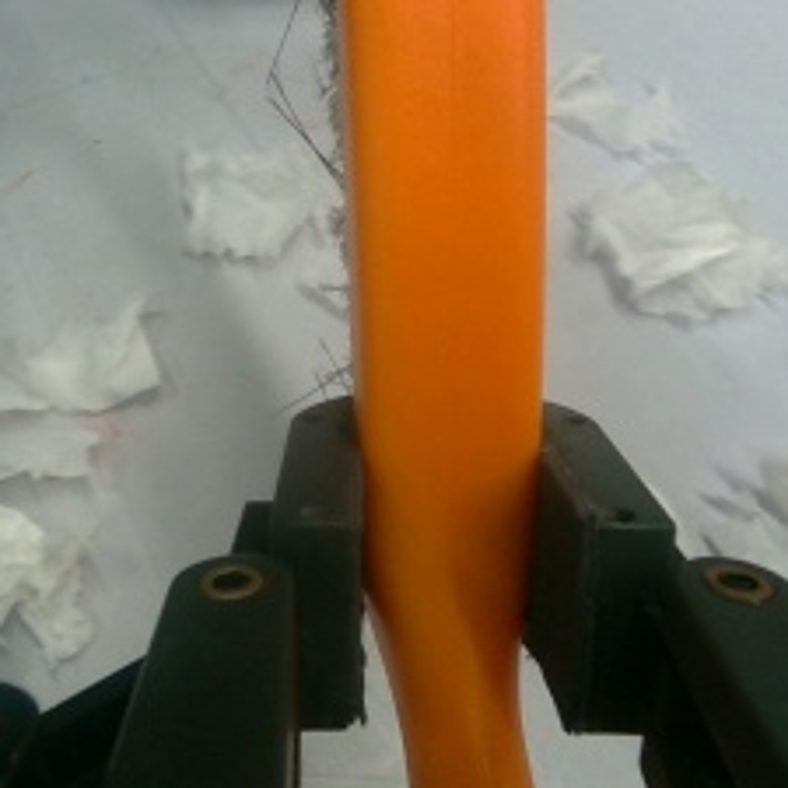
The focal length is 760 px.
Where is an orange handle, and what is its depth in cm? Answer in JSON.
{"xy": [446, 57], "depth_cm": 7.8}
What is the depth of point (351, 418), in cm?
10.7
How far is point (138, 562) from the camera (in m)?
0.202
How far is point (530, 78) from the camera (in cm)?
8.0
